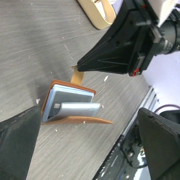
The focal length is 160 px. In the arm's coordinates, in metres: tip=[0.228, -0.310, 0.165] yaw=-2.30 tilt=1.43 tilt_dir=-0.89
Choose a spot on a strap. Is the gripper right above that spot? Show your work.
Strap: at (76, 76)
Going straight down, the gripper lands at: (15, 134)
Error right in the picture ~ 0.059 m
Error up in the picture ~ 0.101 m
Picture right, in the arm's axes = (cos(yaw), sin(yaw)) = (cos(-2.30), sin(-2.30)) = (-0.666, -0.746)
Picture up, in the arm's axes = (-sin(yaw), cos(yaw)) = (0.746, -0.666)
Move = error right * picture right + error up * picture up = 0.059 * (-0.666, -0.746) + 0.101 * (0.746, -0.666) = (0.036, -0.111) m
Goal = tip + move = (0.228, -0.310) + (0.036, -0.111) = (0.264, -0.421) m
Length of the move = sqrt(0.036**2 + (-0.111)**2) = 0.117 m
Lined up (within 0.02 m)? 0.117 >= 0.02, so no
